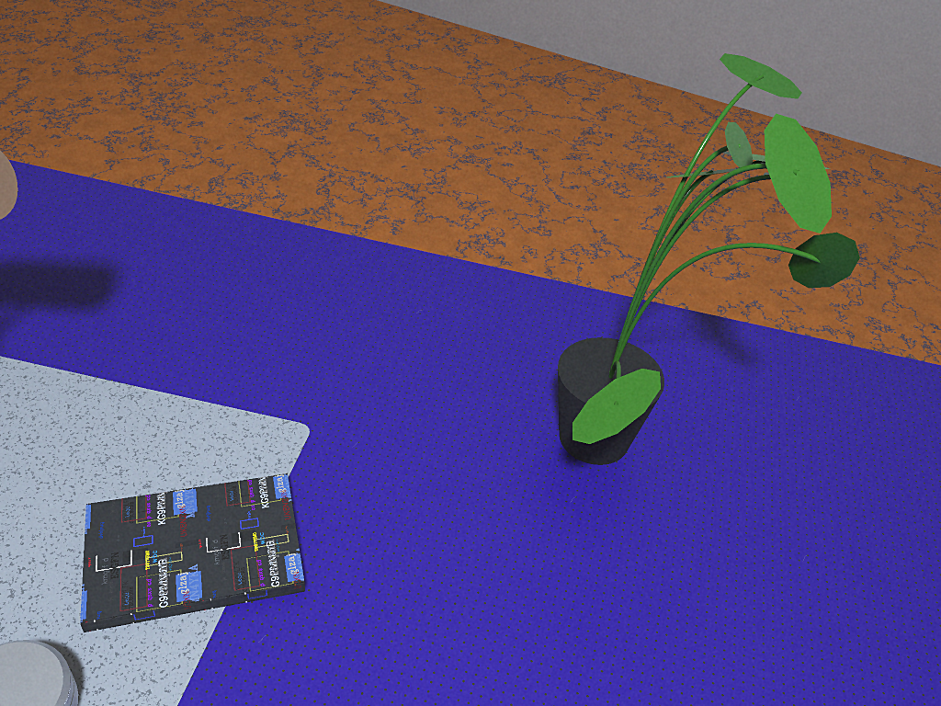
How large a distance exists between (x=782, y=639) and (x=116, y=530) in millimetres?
573

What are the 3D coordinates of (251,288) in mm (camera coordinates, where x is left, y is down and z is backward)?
(256, -76, -1025)

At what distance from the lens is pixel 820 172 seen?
612mm

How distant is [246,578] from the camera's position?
0.725 metres

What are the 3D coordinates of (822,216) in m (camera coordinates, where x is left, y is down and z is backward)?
(-0.245, -0.095, -0.611)

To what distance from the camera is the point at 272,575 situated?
730mm

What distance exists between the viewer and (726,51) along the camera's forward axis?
3.300 metres

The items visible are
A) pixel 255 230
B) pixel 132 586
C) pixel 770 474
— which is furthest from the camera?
pixel 255 230

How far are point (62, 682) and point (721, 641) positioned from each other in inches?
20.23

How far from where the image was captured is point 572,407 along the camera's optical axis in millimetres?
822

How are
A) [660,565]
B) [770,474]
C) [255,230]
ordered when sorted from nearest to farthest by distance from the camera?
[660,565], [770,474], [255,230]

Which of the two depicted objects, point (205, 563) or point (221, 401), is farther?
point (221, 401)

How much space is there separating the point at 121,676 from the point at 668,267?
213.4cm

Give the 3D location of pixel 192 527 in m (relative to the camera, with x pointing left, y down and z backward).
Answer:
(0.240, 0.150, -0.758)

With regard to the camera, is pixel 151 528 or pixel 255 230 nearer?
pixel 151 528

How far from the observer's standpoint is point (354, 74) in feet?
10.913

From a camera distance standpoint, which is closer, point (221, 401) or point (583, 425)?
point (583, 425)

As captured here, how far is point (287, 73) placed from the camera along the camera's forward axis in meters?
3.284

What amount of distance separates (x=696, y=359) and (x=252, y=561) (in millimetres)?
538

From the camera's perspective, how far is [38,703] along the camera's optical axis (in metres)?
0.614

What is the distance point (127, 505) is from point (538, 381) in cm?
42.8

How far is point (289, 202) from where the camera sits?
2649 millimetres

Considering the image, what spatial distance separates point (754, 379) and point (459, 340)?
33.4 cm
